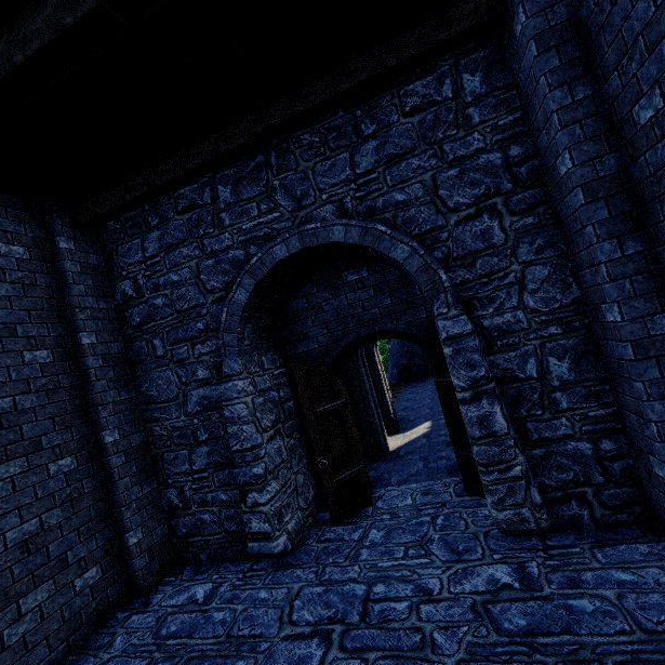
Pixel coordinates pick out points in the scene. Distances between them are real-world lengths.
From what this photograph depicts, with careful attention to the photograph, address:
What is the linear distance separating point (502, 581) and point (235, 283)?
4736 mm

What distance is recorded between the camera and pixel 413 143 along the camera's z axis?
4317mm

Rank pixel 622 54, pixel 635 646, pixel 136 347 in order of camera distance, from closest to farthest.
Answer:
pixel 635 646, pixel 622 54, pixel 136 347

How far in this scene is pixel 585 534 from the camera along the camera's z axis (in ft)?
12.5

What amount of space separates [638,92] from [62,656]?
8052 mm

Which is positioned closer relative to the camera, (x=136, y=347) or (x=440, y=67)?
(x=440, y=67)

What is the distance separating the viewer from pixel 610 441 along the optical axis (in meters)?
3.79

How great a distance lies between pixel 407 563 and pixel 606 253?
396 centimetres

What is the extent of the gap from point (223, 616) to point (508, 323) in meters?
4.82

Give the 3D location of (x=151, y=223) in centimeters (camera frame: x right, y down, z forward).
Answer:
(-289, -175, 552)

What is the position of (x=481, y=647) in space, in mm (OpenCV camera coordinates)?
(1233, 2602, 2863)

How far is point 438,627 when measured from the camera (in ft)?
10.4

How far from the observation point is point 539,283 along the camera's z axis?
3.95m

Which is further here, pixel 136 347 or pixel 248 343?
pixel 136 347

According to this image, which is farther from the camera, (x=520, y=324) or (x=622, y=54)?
(x=520, y=324)

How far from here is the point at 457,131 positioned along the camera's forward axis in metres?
4.17

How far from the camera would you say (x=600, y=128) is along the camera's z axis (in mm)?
3154

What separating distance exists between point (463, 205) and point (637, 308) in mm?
2044

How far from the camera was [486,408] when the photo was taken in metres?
3.93

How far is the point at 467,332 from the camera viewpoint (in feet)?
13.0

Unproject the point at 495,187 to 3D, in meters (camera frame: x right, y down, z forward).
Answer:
(1.91, -1.70, 4.06)

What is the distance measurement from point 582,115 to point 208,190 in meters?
4.63

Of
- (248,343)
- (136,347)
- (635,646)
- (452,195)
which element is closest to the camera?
(635,646)
